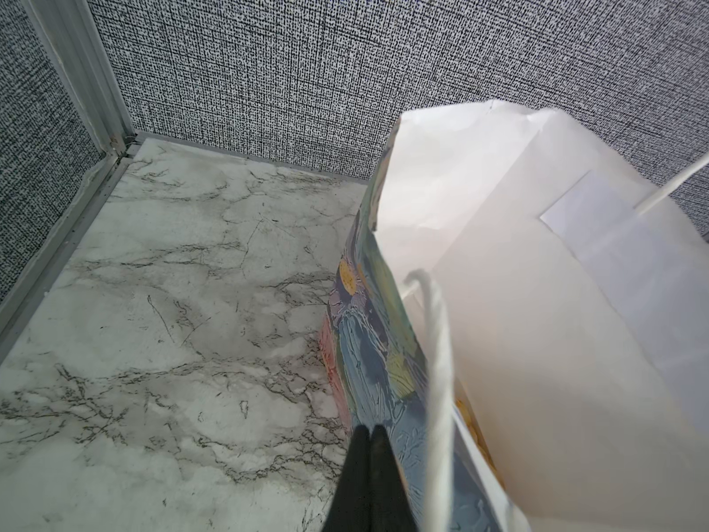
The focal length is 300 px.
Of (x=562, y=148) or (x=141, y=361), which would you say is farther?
(x=141, y=361)

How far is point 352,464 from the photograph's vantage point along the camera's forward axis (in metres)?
0.07

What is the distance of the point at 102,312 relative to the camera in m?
0.30

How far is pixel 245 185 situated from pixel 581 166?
0.40 meters

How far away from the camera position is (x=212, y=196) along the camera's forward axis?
0.41m

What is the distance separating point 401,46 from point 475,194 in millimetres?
288

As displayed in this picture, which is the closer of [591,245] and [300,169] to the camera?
[591,245]

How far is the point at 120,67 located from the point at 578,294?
0.56 m

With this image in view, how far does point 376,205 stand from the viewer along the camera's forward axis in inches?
4.20

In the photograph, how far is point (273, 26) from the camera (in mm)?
369

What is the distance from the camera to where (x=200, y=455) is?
0.26m

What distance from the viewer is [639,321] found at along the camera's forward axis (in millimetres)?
150

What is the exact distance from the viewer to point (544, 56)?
38.4cm

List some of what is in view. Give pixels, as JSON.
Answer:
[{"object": "cord handle", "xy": [435, 369]}]

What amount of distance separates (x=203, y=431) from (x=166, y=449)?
0.094ft

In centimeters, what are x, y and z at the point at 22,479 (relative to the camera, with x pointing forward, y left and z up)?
(22.6, 24.7, -14.9)

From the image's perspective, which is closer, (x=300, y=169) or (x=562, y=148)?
(x=562, y=148)

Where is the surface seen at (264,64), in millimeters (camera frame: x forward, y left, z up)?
(399, 119, 250)
